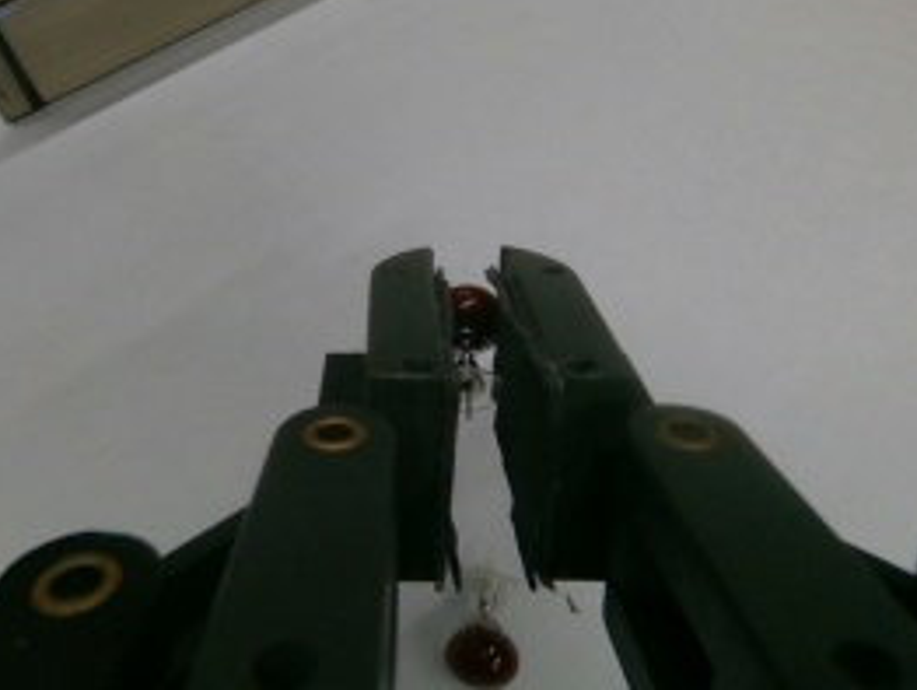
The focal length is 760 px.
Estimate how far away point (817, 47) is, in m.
0.190
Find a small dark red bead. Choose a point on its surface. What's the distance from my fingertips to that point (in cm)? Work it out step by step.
Where the fingertips would meet: pixel (453, 320), depth ~ 11.4 cm
Small dark red bead: pixel (477, 649), depth ~ 12.3 cm
Forward = object depth - fingertip depth = 12.3 - 11.4 = 0.9 cm
Right of the fingertips ~ 0.5 cm
Down from the fingertips ~ 5.4 cm
Total distance = sqrt(forward**2 + right**2 + down**2) = sqrt(0.9**2 + 0.5**2 + 5.4**2) = 5.5 cm
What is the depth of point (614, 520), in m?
0.076
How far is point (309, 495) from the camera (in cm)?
6.4
